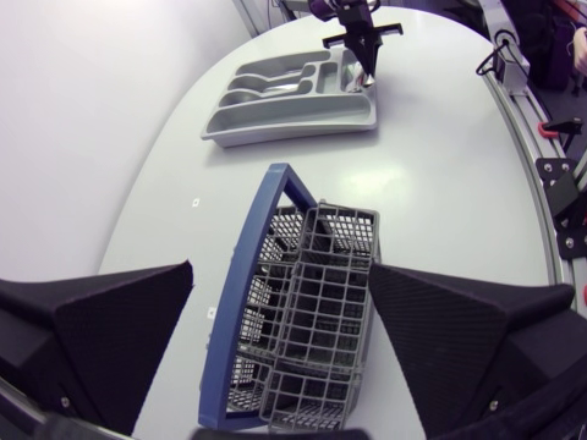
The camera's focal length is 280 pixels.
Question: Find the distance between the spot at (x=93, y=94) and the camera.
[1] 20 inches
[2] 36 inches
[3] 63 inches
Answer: 1

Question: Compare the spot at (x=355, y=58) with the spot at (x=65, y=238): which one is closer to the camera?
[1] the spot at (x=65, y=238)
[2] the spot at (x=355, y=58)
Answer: 1

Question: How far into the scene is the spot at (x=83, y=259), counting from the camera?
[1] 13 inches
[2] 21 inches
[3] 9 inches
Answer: 2

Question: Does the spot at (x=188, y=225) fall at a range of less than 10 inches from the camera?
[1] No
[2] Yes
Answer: 1

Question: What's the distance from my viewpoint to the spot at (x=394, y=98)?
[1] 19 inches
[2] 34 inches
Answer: 1

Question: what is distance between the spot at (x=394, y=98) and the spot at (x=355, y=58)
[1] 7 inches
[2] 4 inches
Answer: 1

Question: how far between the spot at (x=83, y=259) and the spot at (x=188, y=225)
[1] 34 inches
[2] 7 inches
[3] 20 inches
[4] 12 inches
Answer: 4

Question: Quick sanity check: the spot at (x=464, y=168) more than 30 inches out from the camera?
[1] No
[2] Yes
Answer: 1

